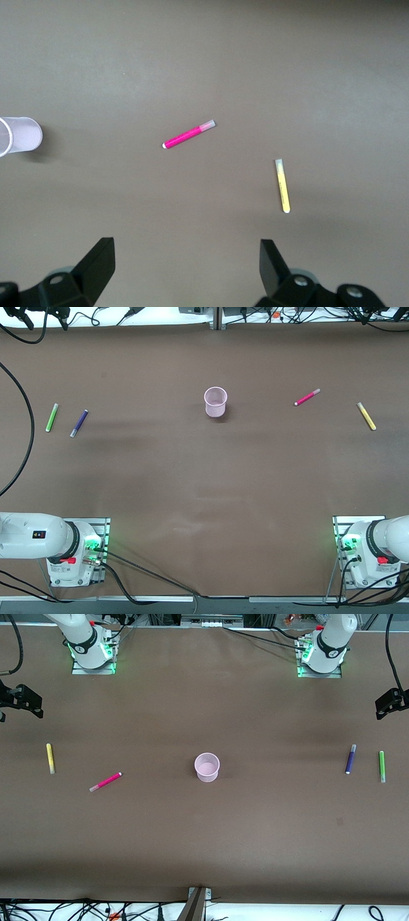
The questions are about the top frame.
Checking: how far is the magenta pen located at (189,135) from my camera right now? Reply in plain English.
It's roughly 22.9 inches from the lens.
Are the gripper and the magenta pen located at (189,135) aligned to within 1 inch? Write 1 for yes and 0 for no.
0
